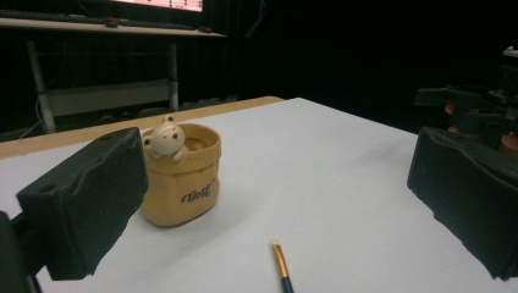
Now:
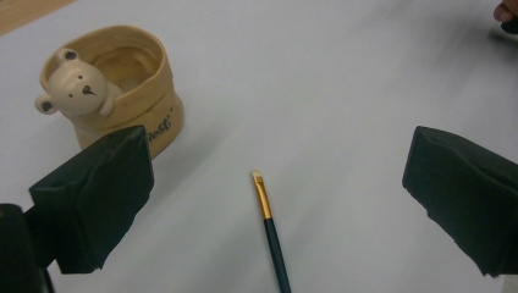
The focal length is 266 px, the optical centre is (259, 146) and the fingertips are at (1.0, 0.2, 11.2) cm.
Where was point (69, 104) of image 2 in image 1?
[160, 143]
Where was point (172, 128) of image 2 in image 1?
[210, 197]
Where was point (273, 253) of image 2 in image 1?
out of view
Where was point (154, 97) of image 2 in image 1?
[207, 162]
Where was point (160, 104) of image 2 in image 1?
[208, 170]
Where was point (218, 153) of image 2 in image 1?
[243, 225]
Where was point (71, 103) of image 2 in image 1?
[162, 142]
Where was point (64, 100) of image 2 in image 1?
[159, 139]
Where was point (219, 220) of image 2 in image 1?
[238, 275]
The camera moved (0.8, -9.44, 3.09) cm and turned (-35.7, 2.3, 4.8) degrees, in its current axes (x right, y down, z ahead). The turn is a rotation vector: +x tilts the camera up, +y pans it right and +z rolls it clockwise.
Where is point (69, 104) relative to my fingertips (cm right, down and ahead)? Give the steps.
Same point in image 1: (160, 143)
Lens distortion: small
With the camera's turn undone = (160, 143) rotated by (35.7, -2.3, -4.8) degrees = (115, -39)
Disparity in y = -39 - 104 = -143 px
Pixels from centre = -39 - 146 = -185 px
Depth = (focal length · move down - pixels from centre · move ahead) / disparity = (266 · (-9.44) - (-185) · 3.09) / (-143) = (-2511.04 - (-571.65)) / (-143) = -1939.39 / (-143) = 13.6 cm
Right of the camera = (x - centre x) · depth / focal length = (69 - 259) · 13.6 / 266 = -9.7 cm
Down from the camera = (y - centre y) · depth / focal length = (104 - 146) · 13.6 / 266 = -2.1 cm
From the fingertips = (right, down, depth) - fingertips = (-9.7, -2.1, 13.6) - (1.0, 0.2, 11.2) = (-10.7, -2.3, 2.4) cm
If I closed now, would that point be between the fingertips? no
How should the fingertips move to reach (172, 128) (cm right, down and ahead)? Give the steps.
Same point in image 1: (210, 197)
Lens distortion: small
With the camera's turn undone = (210, 197) rotated by (35.7, -2.3, -4.8) degrees = (192, 28)
Disparity in y = 28 - 128 = -100 px
Pixels from centre = 28 - 146 = -118 px
Depth = (focal length · move down - pixels from centre · move ahead) / disparity = (266 · (-9.44) - (-118) · 3.09) / (-100) = (-2511.04 - (-364.62)) / (-100) = -2146.42 / (-100) = 21.5 cm
Right of the camera = (x - centre x) · depth / focal length = (172 - 259) · 21.5 / 266 = -7.0 cm
Down from the camera = (y - centre y) · depth / focal length = (128 - 146) · 21.5 / 266 = -1.5 cm
From the fingertips = (right, down, depth) - fingertips = (-7.0, -1.5, 21.5) - (1.0, 0.2, 11.2) = (-8.0, -1.7, 10.3) cm
If I closed now, would that point be between the fingertips? no
